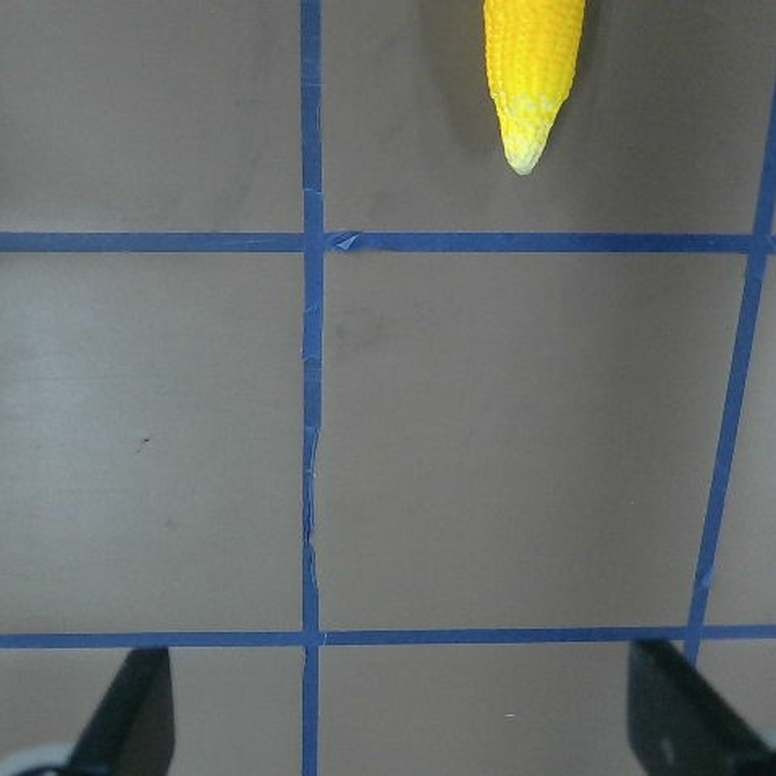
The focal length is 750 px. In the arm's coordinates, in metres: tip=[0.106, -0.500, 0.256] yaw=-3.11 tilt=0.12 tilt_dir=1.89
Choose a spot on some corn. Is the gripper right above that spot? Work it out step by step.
Corn: pixel (532, 36)
Going straight down, the gripper lands at: (348, 395)
Error right in the picture ~ 0.081 m
Error up in the picture ~ 0.170 m
Picture right, in the arm's axes = (cos(yaw), sin(yaw)) = (cos(-3.11), sin(-3.11)) = (-1.000, -0.032)
Picture up, in the arm's axes = (-sin(yaw), cos(yaw)) = (0.032, -1.000)
Move = error right * picture right + error up * picture up = 0.081 * (-1.000, -0.032) + 0.170 * (0.032, -1.000) = (-0.076, -0.173) m
Goal = tip + move = (0.106, -0.500) + (-0.076, -0.173) = (0.030, -0.673) m
Length of the move = sqrt((-0.076)**2 + (-0.173)**2) = 0.189 m
Lined up (within 0.02 m)? 0.189 >= 0.02, so no
